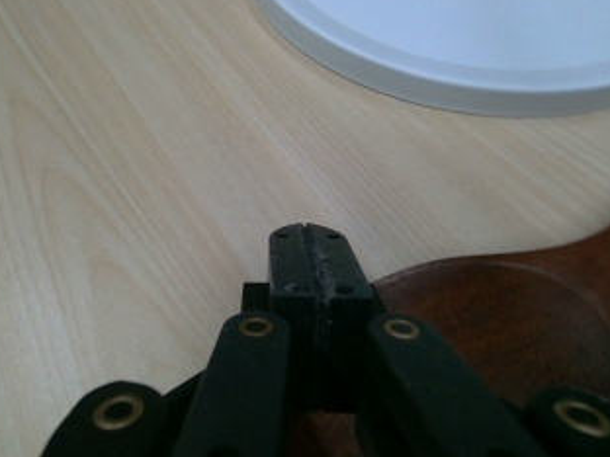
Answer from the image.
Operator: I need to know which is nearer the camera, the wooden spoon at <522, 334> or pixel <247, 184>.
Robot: The wooden spoon at <522, 334>.
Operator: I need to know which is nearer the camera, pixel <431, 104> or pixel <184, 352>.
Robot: Pixel <184, 352>.
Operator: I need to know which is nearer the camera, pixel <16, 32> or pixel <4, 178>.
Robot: Pixel <4, 178>.
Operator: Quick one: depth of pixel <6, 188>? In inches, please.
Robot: 5.5 inches from the camera.
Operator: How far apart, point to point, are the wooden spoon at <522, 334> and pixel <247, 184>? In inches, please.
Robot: Close to 3.5 inches.
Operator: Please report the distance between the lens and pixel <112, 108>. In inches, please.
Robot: 6.1 inches from the camera.
